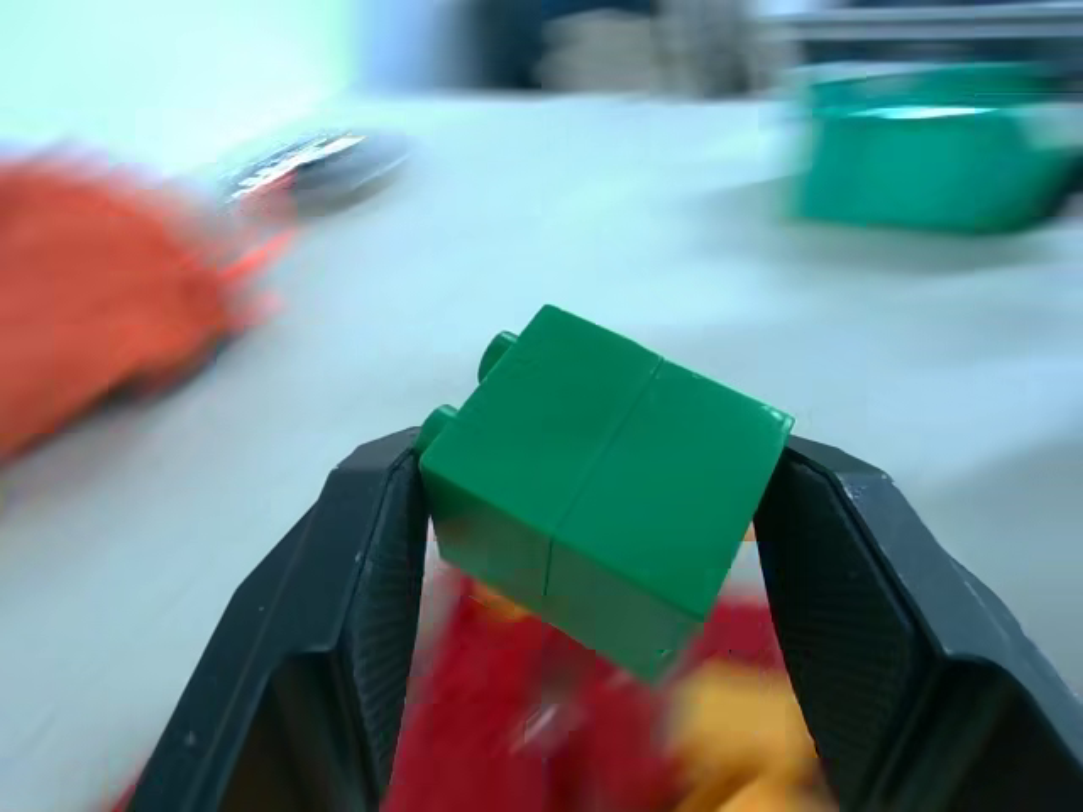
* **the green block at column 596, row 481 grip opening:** 0.05 m
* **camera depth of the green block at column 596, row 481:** 0.09 m
